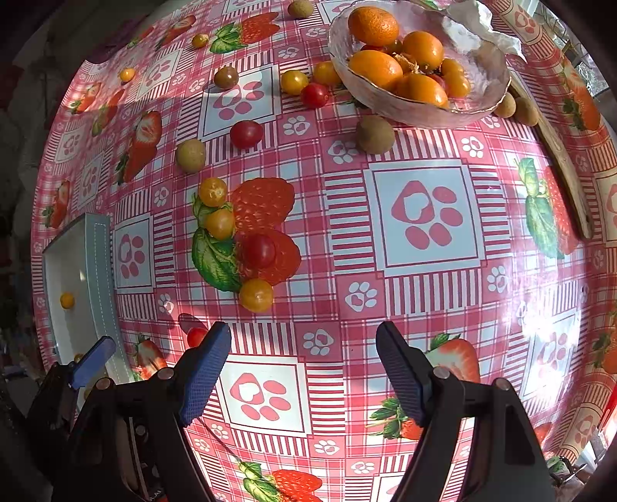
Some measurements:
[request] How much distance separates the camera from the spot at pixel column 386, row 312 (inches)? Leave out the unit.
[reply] 5.5
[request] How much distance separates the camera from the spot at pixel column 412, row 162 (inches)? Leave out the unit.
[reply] 5.3
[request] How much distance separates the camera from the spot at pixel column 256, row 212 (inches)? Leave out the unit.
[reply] 6.3
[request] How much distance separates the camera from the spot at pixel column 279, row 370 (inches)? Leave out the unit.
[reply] 6.1
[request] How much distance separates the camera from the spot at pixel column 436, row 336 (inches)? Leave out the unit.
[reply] 5.2
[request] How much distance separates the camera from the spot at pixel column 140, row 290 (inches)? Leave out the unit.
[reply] 7.4
